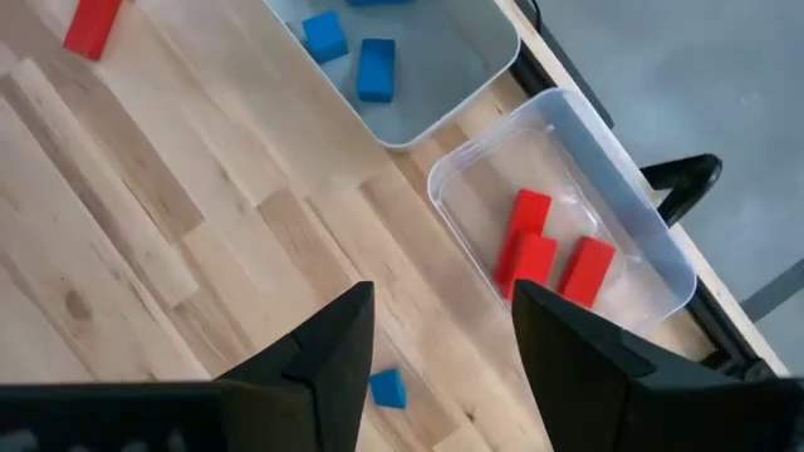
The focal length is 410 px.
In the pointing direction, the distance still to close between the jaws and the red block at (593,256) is 242 millimetres.
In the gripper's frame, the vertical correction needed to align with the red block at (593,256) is 100 millimetres down.
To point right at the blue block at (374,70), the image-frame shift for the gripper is up.
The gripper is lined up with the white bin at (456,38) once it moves 32 millimetres right and 88 millimetres up.
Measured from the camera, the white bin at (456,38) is 383 millimetres away.
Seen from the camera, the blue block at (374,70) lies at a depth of 367 millimetres.
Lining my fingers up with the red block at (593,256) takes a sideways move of 155 millimetres right.
